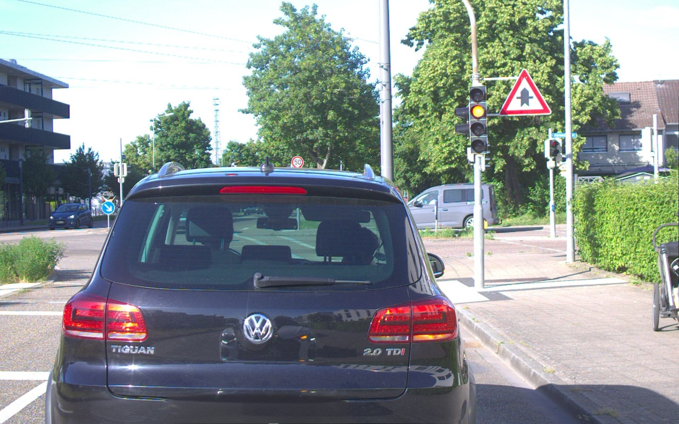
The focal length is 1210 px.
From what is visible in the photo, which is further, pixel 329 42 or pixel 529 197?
pixel 329 42

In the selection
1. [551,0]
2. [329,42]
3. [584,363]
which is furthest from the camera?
[329,42]

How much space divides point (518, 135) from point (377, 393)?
46.1 m

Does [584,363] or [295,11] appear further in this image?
[295,11]

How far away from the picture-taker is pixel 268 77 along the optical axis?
227 feet

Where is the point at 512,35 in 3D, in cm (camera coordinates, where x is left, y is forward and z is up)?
(-717, 4956, 700)

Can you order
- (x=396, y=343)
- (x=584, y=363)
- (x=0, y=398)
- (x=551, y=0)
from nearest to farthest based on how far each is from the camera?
(x=396, y=343) → (x=0, y=398) → (x=584, y=363) → (x=551, y=0)

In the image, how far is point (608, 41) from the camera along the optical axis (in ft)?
170

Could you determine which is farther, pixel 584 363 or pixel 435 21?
pixel 435 21

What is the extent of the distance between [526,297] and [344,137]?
5176cm

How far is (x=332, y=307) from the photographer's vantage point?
4.72 m

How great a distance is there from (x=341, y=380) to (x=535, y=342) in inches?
302

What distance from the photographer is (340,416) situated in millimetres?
4812

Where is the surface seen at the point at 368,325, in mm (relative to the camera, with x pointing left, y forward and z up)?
(-121, 4721, -456)

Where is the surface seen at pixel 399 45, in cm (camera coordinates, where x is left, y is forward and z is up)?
(-265, 5161, 689)

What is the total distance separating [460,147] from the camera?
49.0 metres

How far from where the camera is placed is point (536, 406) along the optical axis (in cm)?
912

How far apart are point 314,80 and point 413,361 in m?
62.1

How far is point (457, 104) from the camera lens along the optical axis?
4920 cm

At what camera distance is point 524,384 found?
10.4 metres

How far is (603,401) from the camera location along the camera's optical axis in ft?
28.3

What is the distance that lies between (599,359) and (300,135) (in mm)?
57964

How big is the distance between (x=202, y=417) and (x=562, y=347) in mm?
7352
